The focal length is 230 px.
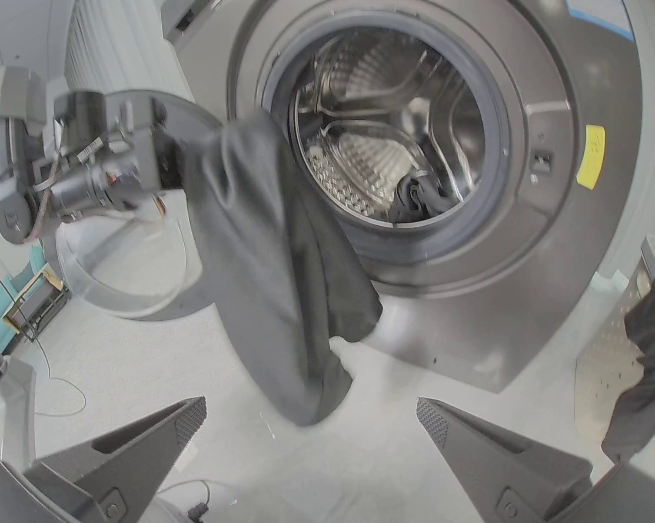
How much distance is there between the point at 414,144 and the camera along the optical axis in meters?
0.475

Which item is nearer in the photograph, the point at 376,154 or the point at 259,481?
the point at 259,481

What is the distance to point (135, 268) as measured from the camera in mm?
364

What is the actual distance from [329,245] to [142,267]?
0.411 meters

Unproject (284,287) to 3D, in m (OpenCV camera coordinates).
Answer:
(-0.033, 0.020, 0.169)

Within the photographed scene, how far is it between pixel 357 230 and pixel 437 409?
351mm

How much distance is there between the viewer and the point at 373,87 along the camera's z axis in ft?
1.483

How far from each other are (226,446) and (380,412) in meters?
0.389

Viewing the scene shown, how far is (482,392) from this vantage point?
1.343 feet

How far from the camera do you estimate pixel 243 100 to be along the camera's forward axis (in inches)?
11.93

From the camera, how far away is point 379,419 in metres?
0.424

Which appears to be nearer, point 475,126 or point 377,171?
point 475,126

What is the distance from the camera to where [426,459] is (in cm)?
33.4

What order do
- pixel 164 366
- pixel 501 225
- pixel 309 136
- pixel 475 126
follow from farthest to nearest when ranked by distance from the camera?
pixel 164 366
pixel 309 136
pixel 475 126
pixel 501 225

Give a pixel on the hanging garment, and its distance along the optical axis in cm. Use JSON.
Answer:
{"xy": [270, 275], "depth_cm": 16.6}

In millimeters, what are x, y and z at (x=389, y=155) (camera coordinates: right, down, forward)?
(159, -269, 546)

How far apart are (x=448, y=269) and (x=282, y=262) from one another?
0.800 feet

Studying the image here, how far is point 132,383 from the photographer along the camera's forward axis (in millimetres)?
590
